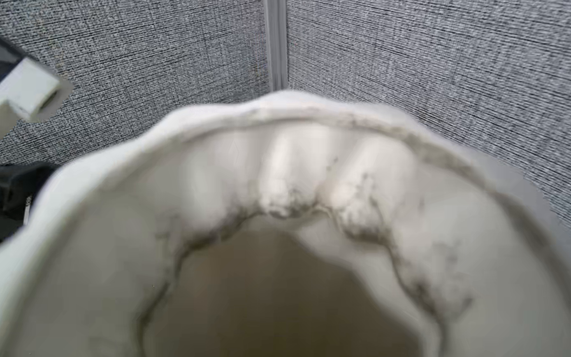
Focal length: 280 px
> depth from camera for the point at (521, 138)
396 millimeters
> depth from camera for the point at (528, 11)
325 millimeters
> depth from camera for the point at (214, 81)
682 millimeters
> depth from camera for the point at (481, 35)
378 millimeters
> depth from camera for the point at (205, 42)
626 millimeters
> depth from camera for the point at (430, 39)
434 millimeters
